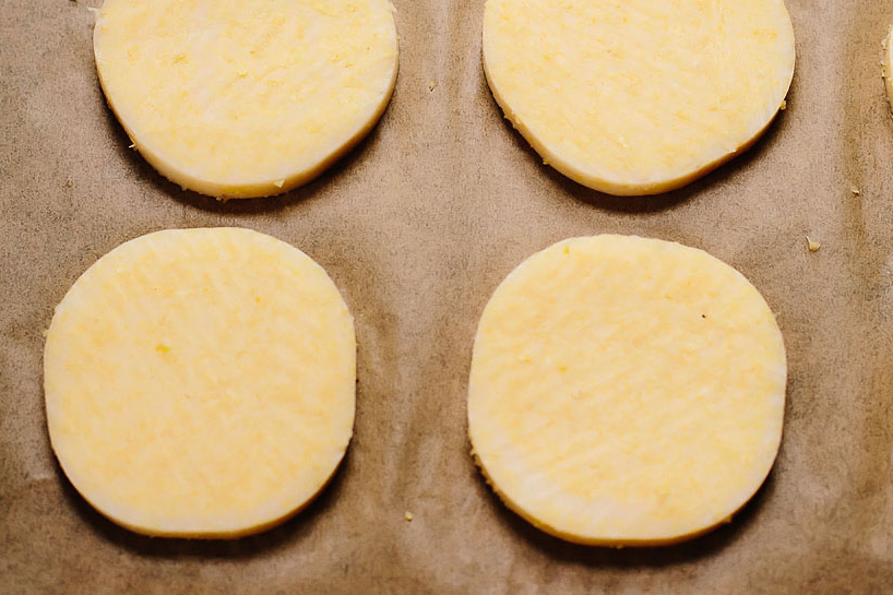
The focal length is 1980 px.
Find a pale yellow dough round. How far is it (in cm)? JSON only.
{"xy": [636, 46], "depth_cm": 38.7}
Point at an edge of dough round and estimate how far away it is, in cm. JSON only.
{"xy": [545, 353], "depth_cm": 36.5}
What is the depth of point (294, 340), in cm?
36.6
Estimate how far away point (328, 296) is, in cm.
36.9
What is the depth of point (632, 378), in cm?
36.4
